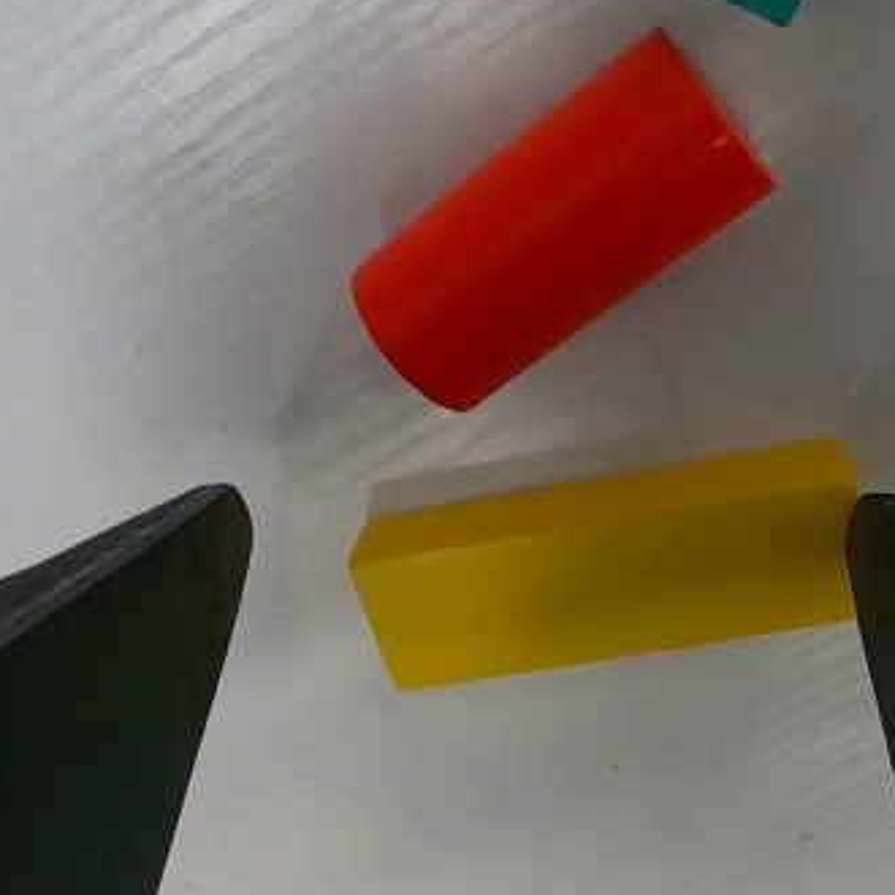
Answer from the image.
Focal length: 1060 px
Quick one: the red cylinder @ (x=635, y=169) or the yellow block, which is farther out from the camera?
The yellow block

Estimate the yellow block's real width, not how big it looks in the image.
About 2.6 centimetres

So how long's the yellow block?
About 7.1 centimetres

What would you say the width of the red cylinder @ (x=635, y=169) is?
About 2.3 centimetres

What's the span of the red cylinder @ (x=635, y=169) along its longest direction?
About 5.0 centimetres

